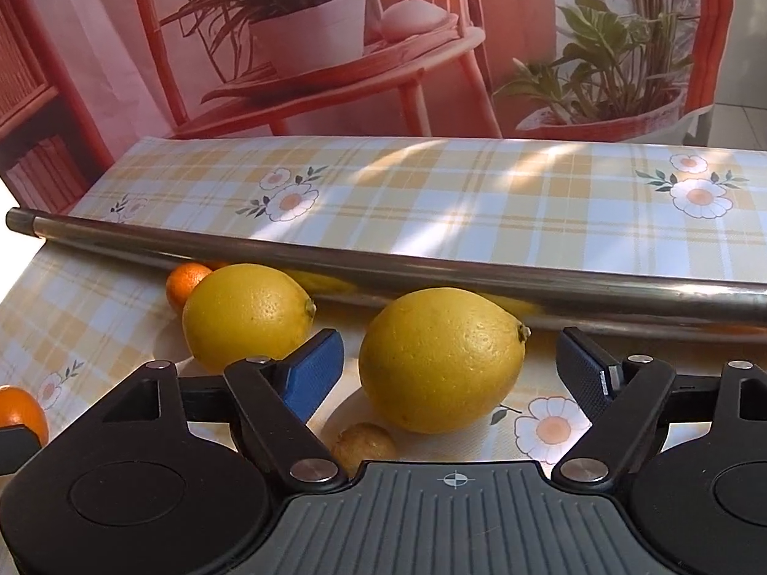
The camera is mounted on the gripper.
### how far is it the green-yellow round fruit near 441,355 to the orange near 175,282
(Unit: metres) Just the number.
0.161

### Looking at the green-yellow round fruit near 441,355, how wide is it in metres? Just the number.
0.056

